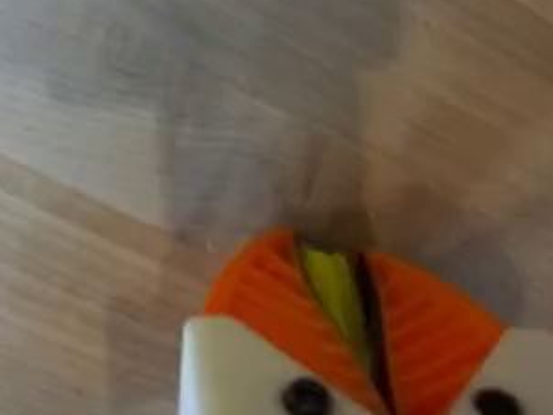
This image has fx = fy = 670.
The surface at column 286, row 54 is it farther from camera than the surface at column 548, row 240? no
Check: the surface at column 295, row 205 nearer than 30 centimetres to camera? yes
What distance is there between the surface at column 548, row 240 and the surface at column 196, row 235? It comes to 11.6 centimetres.
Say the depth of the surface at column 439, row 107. 21.2 centimetres.
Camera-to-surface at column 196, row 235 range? Maybe 19.5 centimetres.
